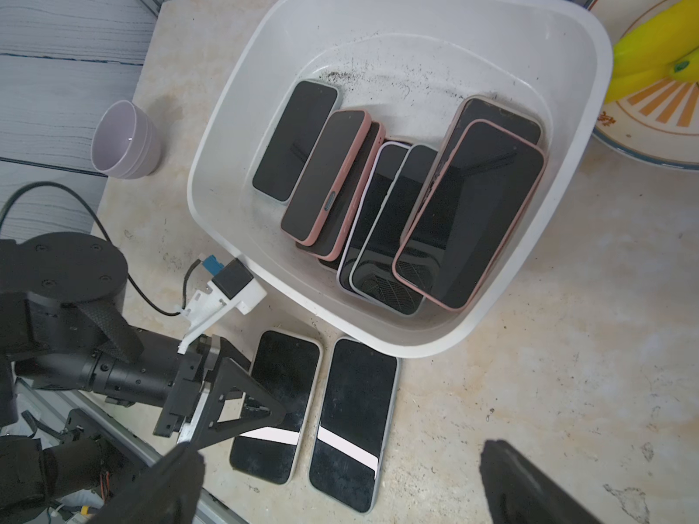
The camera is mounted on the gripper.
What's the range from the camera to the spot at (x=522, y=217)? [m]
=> 0.254 m
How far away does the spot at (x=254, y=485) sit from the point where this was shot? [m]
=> 0.327 m
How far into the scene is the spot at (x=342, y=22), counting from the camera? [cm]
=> 34.0 cm
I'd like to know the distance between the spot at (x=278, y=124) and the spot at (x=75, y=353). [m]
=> 0.310 m
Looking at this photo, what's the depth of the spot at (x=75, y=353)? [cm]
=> 21.6 cm
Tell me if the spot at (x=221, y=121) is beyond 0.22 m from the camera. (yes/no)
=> yes
